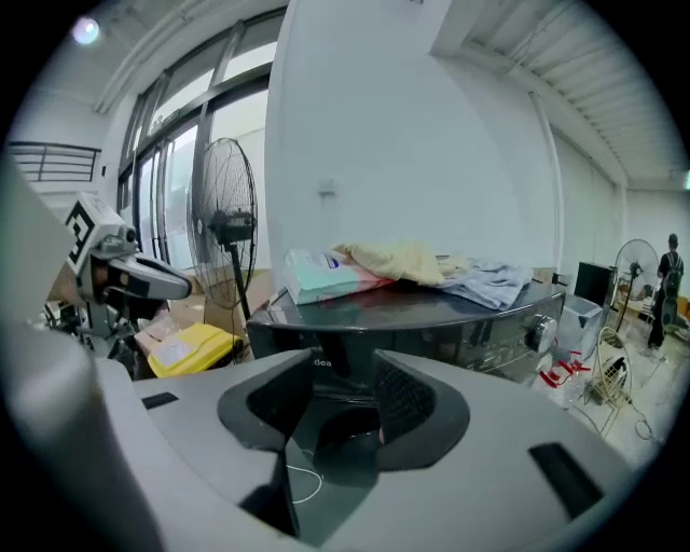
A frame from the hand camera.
Seen from the camera, point x=428, y=187 lies further off than the beige crumpled cloth @ x=404, y=262 by about 55.9cm.
The distance between the lens and point x=210, y=284 is 91.9cm.
In the real scene, point x=424, y=152 and the pale green-and-white plastic packet @ x=323, y=277 are separated by 103.2cm, point to point.
From the viewpoint of this photo, point x=424, y=152 is 78.4cm away.
Of the pale green-and-white plastic packet @ x=323, y=277 and point x=355, y=177, nearest the camera position is the pale green-and-white plastic packet @ x=323, y=277.
